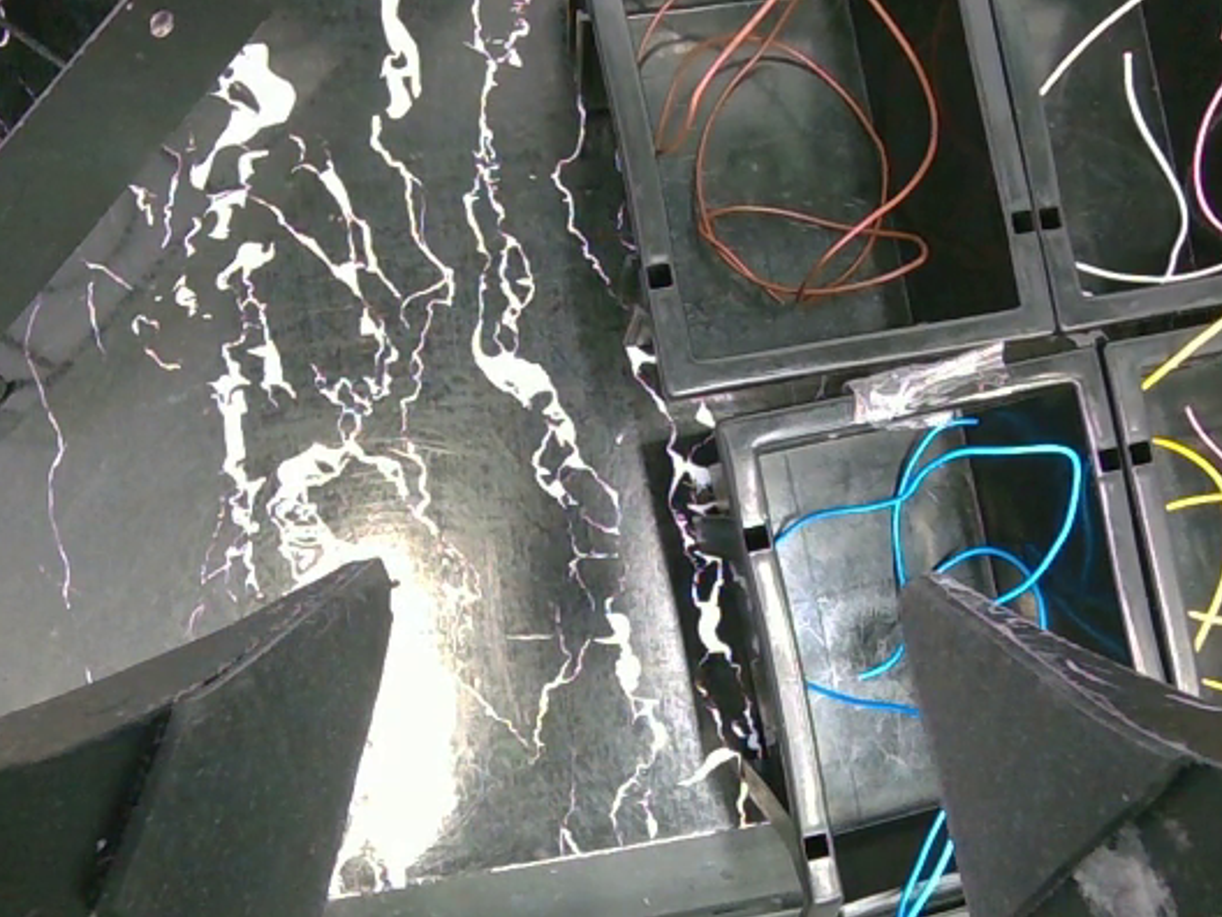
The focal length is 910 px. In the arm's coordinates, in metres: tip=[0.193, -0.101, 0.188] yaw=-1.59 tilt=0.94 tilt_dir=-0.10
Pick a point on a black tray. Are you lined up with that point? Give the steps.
Black tray: pixel (723, 334)
Going straight down, the gripper lands at: (599, 561)
Offset right in the image ≈ 0.043 m
Offset up in the image ≈ 0.084 m
Image right, in the arm's axes = (cos(yaw), sin(yaw)) = (cos(-1.59), sin(-1.59)) = (-0.019, -1.000)
Image up, in the arm's axes = (-sin(yaw), cos(yaw)) = (1.000, -0.019)
Move = offset right × image right + offset up × image up = 0.043 × (-0.019, -1.000) + 0.084 × (1.000, -0.019) = (0.083, -0.045) m
Goal = tip + move = (0.193, -0.101) + (0.083, -0.045) = (0.276, -0.146) m
Length of the move = √(0.083² + (-0.045)²) = 0.094 m
Lined up (within 0.02 m)? 0.094 ≥ 0.02, so no
